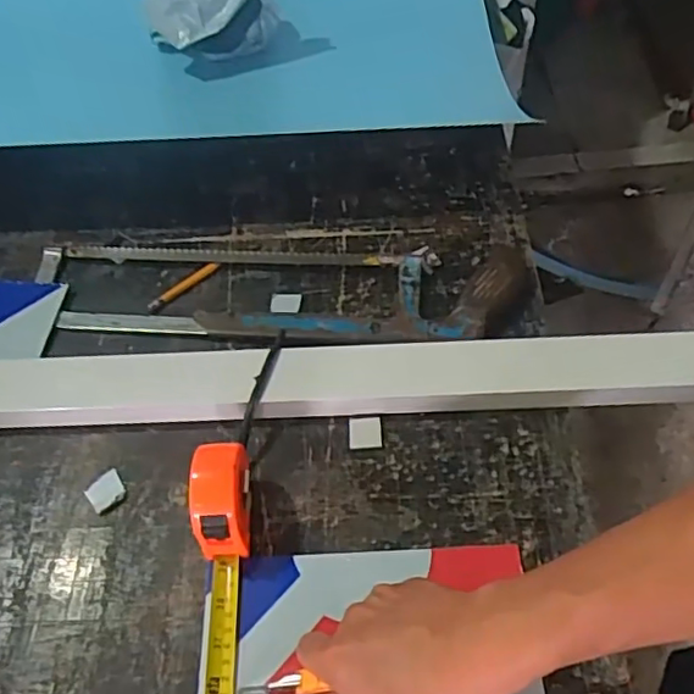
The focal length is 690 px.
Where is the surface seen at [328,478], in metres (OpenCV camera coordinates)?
(-0.014, 0.101, 0.533)

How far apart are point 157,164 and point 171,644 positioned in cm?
47.4

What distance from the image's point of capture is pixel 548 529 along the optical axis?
0.500 meters

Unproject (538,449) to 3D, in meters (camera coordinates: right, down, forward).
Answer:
(0.148, 0.079, 0.535)

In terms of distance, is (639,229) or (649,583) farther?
(639,229)

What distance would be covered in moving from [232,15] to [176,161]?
229 mm

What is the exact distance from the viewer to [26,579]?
498mm

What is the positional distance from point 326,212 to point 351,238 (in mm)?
49

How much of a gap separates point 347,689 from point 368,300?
0.348 meters

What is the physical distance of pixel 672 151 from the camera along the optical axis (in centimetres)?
182.2

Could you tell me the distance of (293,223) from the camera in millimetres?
710

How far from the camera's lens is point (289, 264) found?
659mm

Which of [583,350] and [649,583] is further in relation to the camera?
[583,350]

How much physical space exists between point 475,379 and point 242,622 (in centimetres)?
24.6

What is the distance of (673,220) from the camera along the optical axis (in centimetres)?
173.2

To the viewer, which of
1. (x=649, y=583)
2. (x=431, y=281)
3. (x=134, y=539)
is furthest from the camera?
(x=431, y=281)

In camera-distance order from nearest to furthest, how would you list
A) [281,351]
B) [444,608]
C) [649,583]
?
[649,583] < [444,608] < [281,351]

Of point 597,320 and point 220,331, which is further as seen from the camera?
point 597,320

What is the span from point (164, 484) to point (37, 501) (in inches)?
3.93

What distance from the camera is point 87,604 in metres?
0.485

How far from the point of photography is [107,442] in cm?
56.5

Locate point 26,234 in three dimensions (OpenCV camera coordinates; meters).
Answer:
(-0.344, -0.120, 0.744)

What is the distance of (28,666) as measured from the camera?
0.464 m
